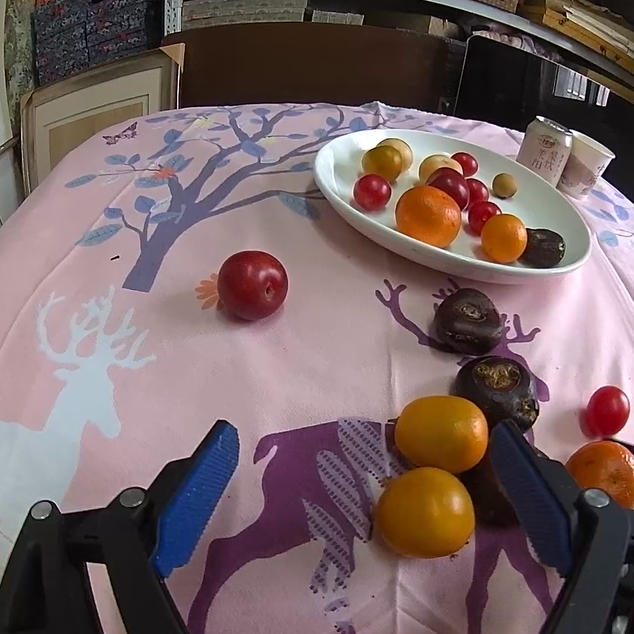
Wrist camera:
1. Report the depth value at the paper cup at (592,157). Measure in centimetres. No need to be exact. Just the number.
35
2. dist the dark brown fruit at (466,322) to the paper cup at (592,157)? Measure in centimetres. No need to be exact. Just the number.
36
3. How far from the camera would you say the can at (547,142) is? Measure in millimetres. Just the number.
347
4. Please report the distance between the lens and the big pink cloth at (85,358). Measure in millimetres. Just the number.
156
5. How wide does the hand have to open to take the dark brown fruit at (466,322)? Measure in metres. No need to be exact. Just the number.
0.04
